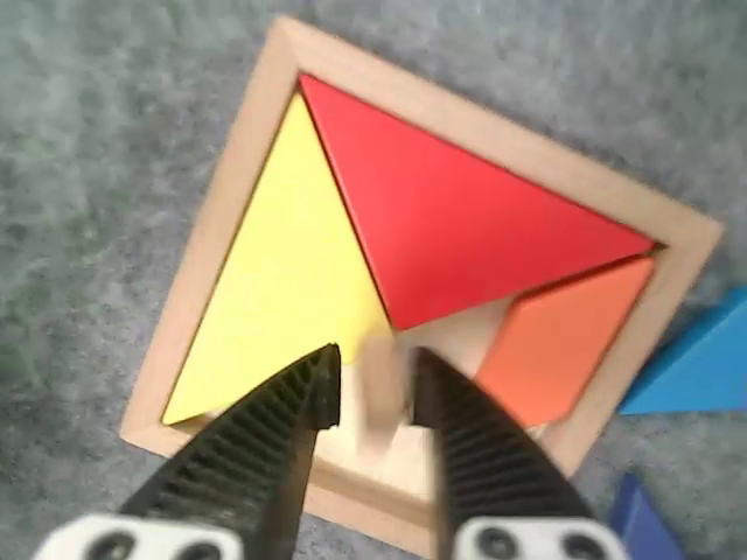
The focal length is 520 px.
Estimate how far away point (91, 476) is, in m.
0.17
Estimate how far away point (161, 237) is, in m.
0.15
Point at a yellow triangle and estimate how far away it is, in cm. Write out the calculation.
Position in the image: (294, 291)
Edge pixels: (227, 256), (386, 320)
Apparent span = √((386 - 227)² + (320 - 256)²) = 171 px
True span ≈ 4.7 cm
Distance from the camera = focal length · true span / apparent span = 520 · 4.7 / 171 = 14.3 cm
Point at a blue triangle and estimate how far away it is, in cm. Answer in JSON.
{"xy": [698, 373], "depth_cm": 14.9}
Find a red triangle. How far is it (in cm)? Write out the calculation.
Position in the image: (458, 233)
Edge pixels: (396, 328), (477, 157)
Apparent span = √((477 - 396)² + (328 - 157)²) = 189 px
True span ≈ 4.9 cm
Distance from the camera = focal length · true span / apparent span = 520 · 4.9 / 189 = 13.5 cm
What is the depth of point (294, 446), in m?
0.10
